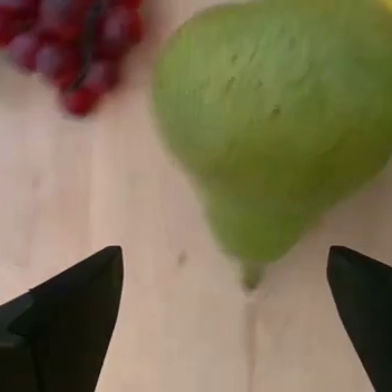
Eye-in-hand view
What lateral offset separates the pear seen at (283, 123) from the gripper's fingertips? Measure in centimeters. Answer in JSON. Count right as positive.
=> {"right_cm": 1.2}
